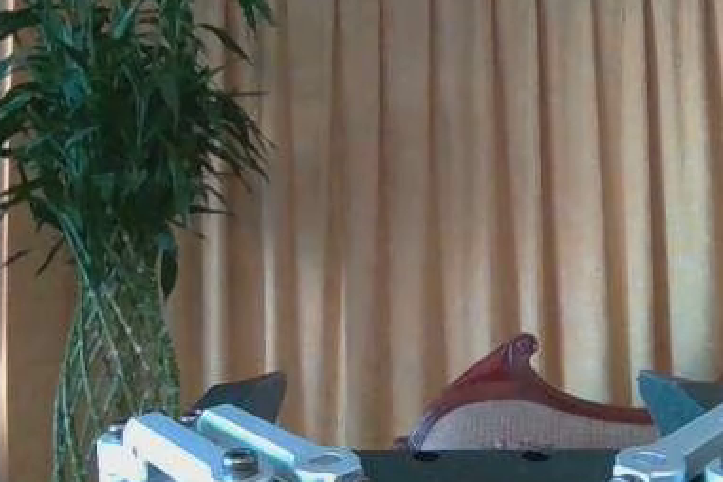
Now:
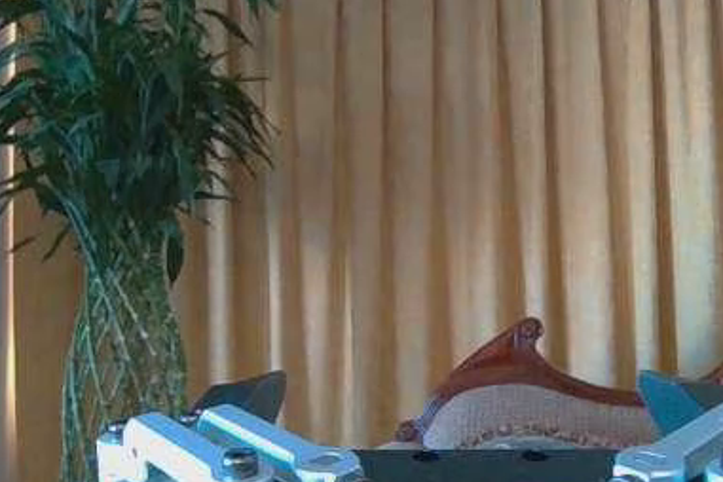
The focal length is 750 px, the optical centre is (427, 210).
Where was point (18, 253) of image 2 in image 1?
[11, 266]
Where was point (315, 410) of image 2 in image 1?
[310, 426]
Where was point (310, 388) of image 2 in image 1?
[304, 403]
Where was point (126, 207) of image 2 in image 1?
[120, 221]
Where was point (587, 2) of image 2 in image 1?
[582, 19]
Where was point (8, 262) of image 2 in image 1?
[1, 276]
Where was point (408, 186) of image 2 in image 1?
[404, 201]
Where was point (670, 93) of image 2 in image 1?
[665, 110]
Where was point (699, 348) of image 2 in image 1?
[694, 365]
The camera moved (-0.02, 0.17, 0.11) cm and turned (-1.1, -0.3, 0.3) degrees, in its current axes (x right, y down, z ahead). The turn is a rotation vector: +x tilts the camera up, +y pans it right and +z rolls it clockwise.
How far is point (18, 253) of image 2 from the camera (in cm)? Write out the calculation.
Same point in image 1: (11, 266)
Lens distortion: small
Corrected for the turn = (11, 266) rotated by (1.1, 0.3, -0.3) degrees = (17, 254)
Disparity in x = 17 - 18 = -1 px, too small to triangulate
Depth ≈ 263.7 cm
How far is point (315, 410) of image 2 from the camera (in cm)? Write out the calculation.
Same point in image 1: (310, 426)
Lens distortion: small
Corrected for the turn = (310, 426) rotated by (1.1, 0.3, -0.3) degrees = (316, 411)
Disparity in x = 316 - 315 = 1 px, too small to triangulate
Depth ≈ 253.1 cm
